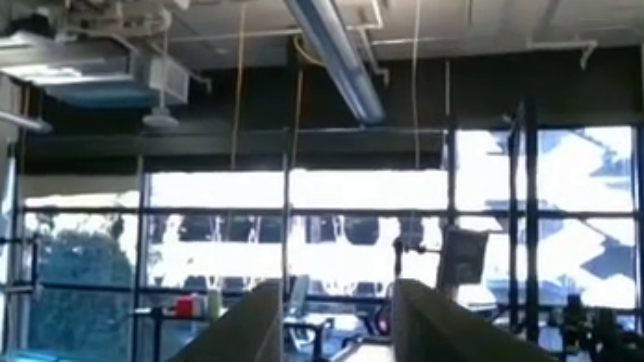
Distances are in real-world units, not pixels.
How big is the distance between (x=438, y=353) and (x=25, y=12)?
15.861ft

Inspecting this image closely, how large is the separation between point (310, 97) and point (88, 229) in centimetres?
227.3

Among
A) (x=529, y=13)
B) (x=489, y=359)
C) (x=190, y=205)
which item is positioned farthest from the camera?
(x=190, y=205)

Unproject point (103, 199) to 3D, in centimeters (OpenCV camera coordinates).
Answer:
(-195.3, 16.6, 523.3)

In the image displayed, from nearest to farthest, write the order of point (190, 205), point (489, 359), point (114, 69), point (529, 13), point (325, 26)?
point (489, 359) → point (325, 26) → point (529, 13) → point (114, 69) → point (190, 205)

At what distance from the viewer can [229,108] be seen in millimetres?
5267

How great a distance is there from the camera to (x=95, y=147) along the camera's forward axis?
537.0cm

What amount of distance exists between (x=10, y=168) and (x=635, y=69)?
17.339ft

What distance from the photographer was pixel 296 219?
490.8 cm

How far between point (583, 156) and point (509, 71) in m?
0.879

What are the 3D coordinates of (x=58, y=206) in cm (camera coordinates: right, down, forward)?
(-238.7, 23.5, 528.7)

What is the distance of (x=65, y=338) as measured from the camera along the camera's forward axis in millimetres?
4981

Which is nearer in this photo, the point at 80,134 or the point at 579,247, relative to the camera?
the point at 579,247

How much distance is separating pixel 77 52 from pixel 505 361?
17.142ft

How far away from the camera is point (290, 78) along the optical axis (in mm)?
5232

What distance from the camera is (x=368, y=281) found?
15.406 feet

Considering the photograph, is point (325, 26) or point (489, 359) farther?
point (325, 26)

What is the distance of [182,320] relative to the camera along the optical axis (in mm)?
4823

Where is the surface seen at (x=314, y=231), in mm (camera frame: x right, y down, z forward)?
(-70, 408, 4860)

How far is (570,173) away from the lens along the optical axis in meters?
4.636

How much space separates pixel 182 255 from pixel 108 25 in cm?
192.7

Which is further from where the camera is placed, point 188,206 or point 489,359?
point 188,206

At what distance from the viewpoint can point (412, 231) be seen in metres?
4.742
